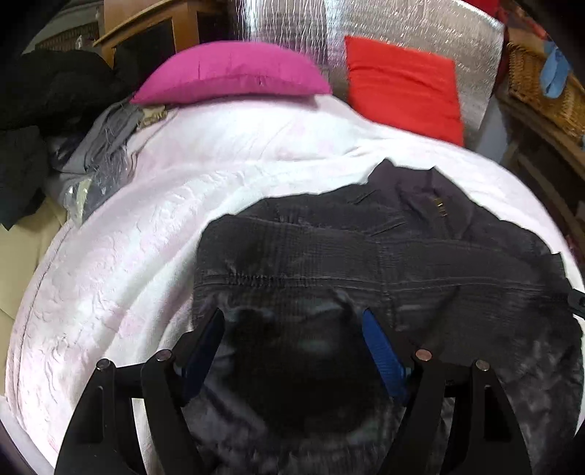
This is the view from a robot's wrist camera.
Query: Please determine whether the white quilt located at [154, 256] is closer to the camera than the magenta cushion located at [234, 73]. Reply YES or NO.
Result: YES.
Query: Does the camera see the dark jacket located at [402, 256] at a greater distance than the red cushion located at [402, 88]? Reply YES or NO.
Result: NO.
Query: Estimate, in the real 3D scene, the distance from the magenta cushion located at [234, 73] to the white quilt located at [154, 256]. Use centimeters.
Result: 32.7 cm.
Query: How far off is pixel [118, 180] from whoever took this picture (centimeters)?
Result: 34.0 cm.
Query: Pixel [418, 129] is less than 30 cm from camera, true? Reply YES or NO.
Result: NO.
